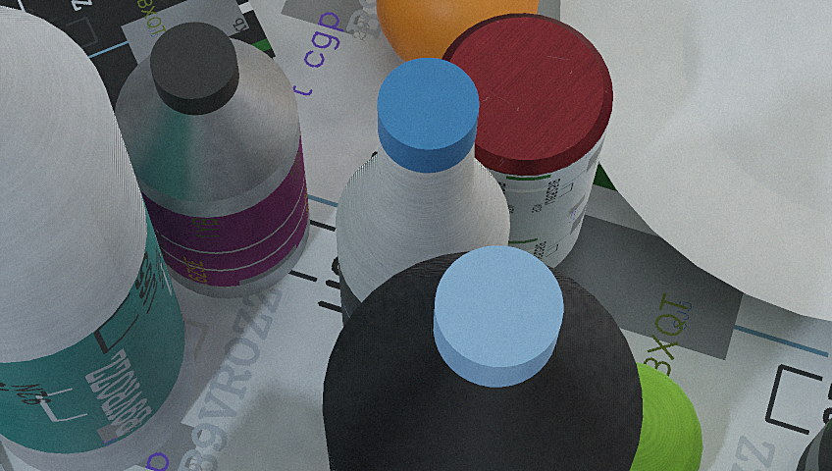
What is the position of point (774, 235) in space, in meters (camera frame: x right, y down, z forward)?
(0.151, 0.000, 0.741)

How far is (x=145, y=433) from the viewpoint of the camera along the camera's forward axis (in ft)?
2.251

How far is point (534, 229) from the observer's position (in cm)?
68.3

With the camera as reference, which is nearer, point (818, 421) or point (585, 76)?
point (585, 76)

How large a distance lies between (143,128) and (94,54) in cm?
14.3

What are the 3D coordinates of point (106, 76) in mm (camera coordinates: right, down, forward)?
(-134, -69, 762)

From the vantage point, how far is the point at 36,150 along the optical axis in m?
0.482

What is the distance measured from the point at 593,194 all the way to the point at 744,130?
7.3 cm

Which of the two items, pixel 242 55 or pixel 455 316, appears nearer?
pixel 455 316

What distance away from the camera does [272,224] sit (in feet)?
2.241

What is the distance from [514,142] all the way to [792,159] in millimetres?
181

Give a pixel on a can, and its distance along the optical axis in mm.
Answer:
(538, 123), 635 mm

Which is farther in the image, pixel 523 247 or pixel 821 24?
pixel 821 24

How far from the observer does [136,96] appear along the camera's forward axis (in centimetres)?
64.0

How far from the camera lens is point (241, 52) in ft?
2.122

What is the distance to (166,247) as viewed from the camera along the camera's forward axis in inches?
27.67

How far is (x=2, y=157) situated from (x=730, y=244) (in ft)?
1.161

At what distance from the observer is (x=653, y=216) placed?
0.729m
